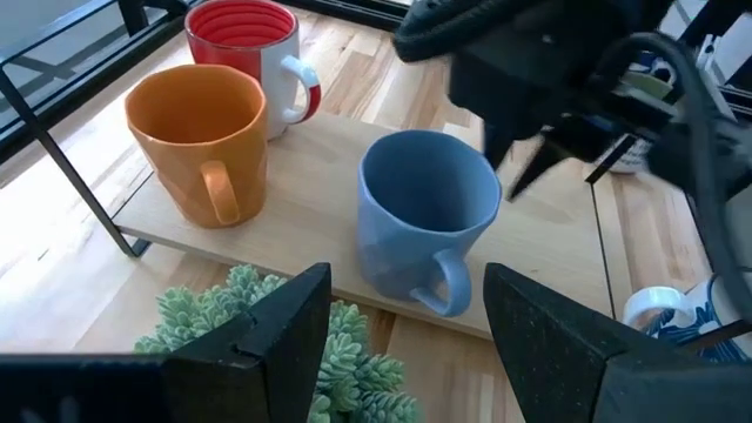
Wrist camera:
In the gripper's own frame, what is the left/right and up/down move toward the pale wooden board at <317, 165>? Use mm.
left 68 mm, then down 23 mm

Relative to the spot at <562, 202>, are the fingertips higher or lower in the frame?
lower

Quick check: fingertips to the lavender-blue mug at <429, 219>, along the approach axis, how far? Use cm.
about 17.9 cm

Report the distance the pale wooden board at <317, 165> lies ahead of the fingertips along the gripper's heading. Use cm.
about 25.6 cm

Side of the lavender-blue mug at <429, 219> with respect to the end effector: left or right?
right

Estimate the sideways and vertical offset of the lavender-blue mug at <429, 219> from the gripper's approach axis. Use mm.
right 28 mm, then down 48 mm

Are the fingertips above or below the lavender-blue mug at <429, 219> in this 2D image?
below

